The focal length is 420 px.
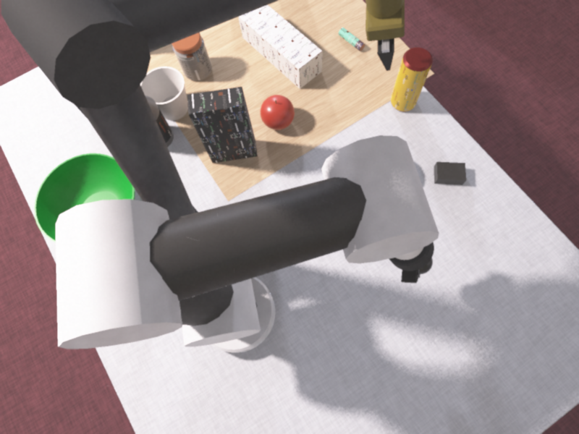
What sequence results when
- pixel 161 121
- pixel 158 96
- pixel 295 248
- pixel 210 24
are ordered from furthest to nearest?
pixel 158 96
pixel 161 121
pixel 295 248
pixel 210 24

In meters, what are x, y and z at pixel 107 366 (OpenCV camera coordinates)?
(-0.317, 0.260, 0.733)

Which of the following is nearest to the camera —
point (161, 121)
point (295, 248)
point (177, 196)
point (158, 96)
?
point (295, 248)

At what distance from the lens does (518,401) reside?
2.236ft

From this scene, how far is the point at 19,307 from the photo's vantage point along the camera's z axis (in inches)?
56.49

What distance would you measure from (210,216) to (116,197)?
512 millimetres

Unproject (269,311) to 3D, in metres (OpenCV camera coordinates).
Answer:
(-0.034, 0.160, 0.716)

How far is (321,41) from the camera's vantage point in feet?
3.10

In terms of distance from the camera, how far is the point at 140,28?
313mm

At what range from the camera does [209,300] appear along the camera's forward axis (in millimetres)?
486

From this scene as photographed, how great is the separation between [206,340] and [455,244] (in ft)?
1.59

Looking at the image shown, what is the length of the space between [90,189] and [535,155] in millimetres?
1468

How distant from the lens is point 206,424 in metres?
0.69

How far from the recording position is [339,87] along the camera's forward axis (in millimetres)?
901

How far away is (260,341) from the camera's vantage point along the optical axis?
0.70 metres

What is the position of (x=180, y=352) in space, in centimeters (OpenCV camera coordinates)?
(-19.0, 23.7, 73.4)

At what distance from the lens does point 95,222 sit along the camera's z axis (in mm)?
361

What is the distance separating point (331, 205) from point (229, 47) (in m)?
0.67

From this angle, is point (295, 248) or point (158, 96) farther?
point (158, 96)

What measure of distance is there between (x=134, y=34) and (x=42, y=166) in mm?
707

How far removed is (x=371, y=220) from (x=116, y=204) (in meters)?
0.24

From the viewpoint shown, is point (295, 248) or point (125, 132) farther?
point (295, 248)

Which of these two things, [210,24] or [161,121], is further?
[161,121]
